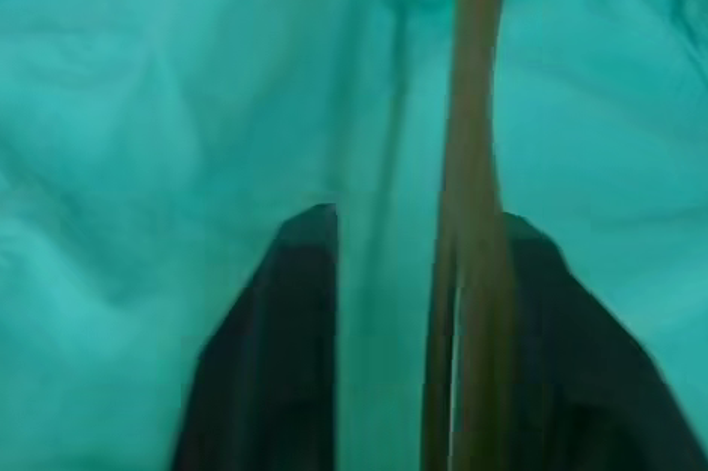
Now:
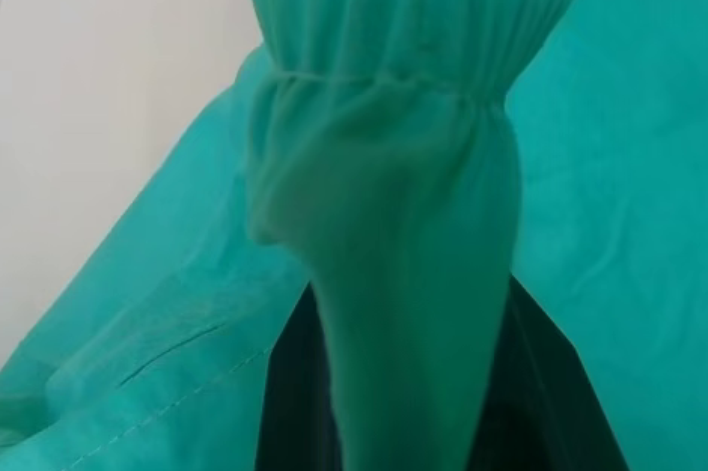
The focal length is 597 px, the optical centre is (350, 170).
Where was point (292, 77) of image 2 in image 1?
moved
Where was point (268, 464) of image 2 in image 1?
on the gripper
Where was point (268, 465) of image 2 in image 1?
on the gripper
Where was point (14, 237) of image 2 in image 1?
out of view
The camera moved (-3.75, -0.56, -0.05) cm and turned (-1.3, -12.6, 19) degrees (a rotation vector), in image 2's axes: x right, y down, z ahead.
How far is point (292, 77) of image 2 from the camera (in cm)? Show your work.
Same point in image 1: it moved, so can't triangulate
Depth ≈ 6.6 cm
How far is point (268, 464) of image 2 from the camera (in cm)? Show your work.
Same point in image 1: it moves with the camera, so can't triangulate
Depth ≈ 6.0 cm
